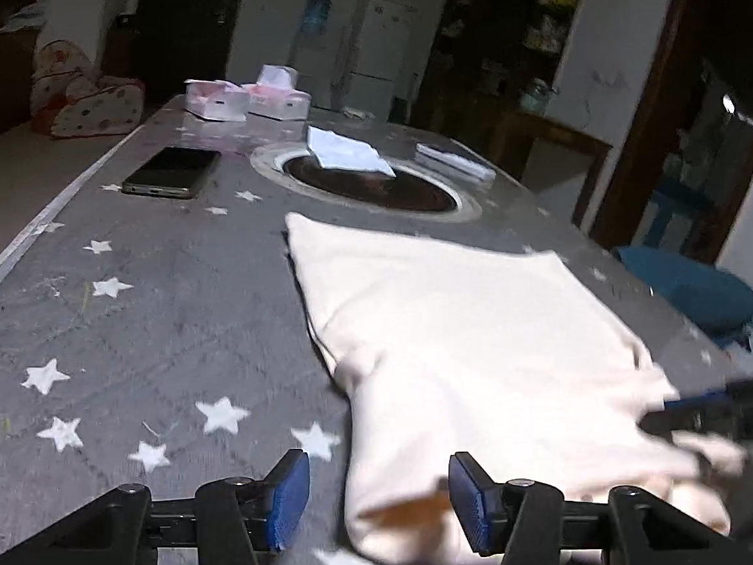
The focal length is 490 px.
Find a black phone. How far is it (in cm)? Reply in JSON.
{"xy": [174, 173], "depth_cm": 45.8}
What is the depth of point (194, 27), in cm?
377.9
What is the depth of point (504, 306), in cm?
38.2
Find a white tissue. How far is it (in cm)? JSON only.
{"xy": [334, 153], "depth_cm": 70.2}
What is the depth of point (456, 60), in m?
4.186
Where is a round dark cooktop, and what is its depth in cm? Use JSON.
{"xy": [407, 191], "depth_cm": 63.6}
